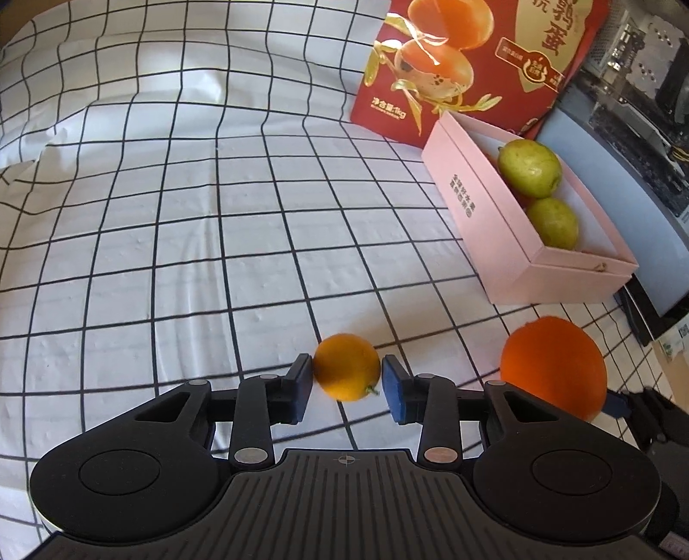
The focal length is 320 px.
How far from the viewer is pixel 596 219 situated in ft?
0.977

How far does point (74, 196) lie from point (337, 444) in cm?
27.9

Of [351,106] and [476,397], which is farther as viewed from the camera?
[351,106]

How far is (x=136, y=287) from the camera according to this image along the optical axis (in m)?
0.170

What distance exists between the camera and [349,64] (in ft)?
1.097

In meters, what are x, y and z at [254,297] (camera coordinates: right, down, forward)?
(-0.054, 0.008, 0.190)

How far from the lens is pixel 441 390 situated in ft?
0.302

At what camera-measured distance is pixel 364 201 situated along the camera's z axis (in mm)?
269

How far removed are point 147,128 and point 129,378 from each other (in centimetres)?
22.7

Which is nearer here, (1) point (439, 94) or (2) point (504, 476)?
(2) point (504, 476)

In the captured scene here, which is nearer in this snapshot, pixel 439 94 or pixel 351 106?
pixel 439 94

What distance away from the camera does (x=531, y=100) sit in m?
0.295

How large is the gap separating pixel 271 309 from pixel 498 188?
0.193 m

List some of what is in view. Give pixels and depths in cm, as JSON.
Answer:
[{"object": "checked cloth", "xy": [172, 216], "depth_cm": 21.0}, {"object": "small yellow-orange citrus", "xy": [347, 373], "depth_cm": 13.7}]

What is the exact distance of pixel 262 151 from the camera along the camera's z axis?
0.278 m

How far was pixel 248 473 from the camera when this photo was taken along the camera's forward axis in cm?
5.4

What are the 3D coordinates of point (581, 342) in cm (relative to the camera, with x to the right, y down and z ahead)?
(13.4, 3.3, 14.5)

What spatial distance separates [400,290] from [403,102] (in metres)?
0.229
